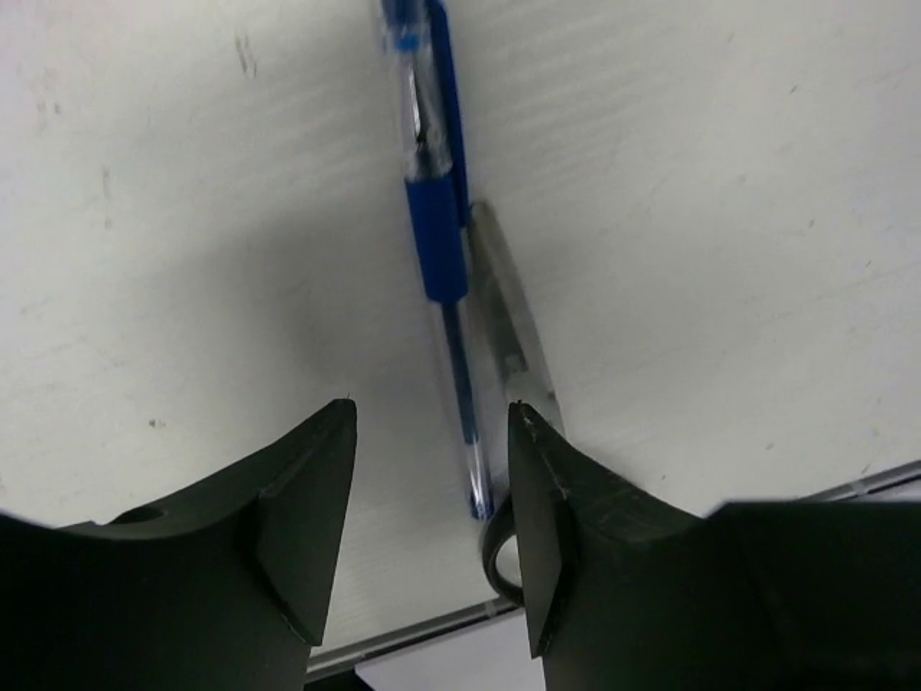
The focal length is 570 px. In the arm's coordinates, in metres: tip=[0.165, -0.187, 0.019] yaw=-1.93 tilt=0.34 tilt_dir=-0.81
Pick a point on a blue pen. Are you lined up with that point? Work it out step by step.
Blue pen: pixel (438, 239)
Spot straight below the gripper: (425, 390)
Offset right in the image ≈ 0.003 m
Offset up in the image ≈ 0.048 m
Image right, in the arm's axes = (cos(yaw), sin(yaw)) = (cos(-1.93), sin(-1.93)) = (-0.352, -0.936)
Image up, in the arm's axes = (-sin(yaw), cos(yaw)) = (0.936, -0.352)
Move = offset right × image right + offset up × image up = 0.003 × (-0.352, -0.936) + 0.048 × (0.936, -0.352) = (0.044, -0.020) m
New position = tip + move = (0.165, -0.187) + (0.044, -0.020) = (0.209, -0.207) m
Length of the move = √(0.044² + (-0.020)²) = 0.048 m
Lined up (within 0.02 m)? 0.048 ≥ 0.02, so no
